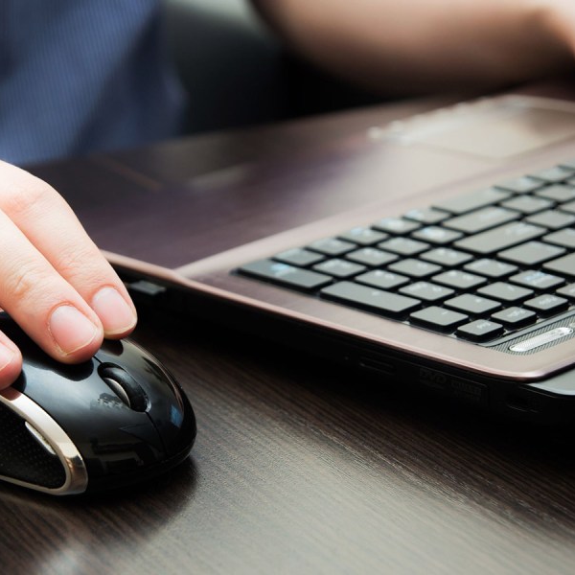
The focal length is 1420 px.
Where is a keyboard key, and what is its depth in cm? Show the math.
Location: (370, 299)
Edges: (321, 289), (418, 307)
Span in pixels = sqrt((418 - 321)^2 + (307 - 289)^2) = 99 px
Real span ≈ 3.3 cm
Depth = focal length * real span / span in pixels = 1420 * 3.3 / 99 = 47.3 cm
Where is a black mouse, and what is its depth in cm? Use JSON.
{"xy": [57, 418], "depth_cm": 40.8}
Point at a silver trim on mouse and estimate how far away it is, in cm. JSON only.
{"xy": [36, 429], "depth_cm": 40.9}
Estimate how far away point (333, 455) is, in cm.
43.4
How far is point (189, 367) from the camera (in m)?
0.496
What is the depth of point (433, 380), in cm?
43.8
